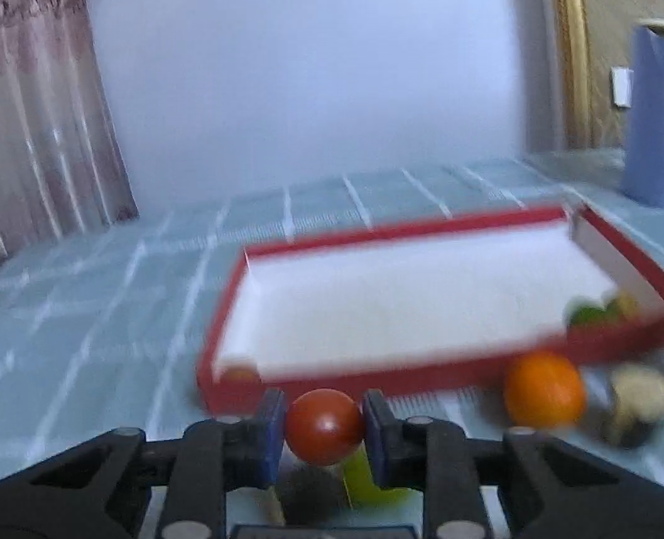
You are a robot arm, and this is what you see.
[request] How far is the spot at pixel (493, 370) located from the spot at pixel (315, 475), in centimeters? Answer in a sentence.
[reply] The distance of the spot at pixel (493, 370) from the spot at pixel (315, 475) is about 11.7 centimeters.
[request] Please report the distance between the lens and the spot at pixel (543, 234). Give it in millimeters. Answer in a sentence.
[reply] The spot at pixel (543, 234) has a depth from the camera of 407 millimeters.
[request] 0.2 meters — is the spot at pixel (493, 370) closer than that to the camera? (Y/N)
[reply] N
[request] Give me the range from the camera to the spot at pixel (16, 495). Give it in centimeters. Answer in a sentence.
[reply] The camera is separated from the spot at pixel (16, 495) by 5.9 centimeters.
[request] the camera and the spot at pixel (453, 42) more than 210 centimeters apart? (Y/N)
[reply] N
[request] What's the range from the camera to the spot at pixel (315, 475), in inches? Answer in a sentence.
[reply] Relative to the camera, the spot at pixel (315, 475) sits at a depth of 7.1 inches.
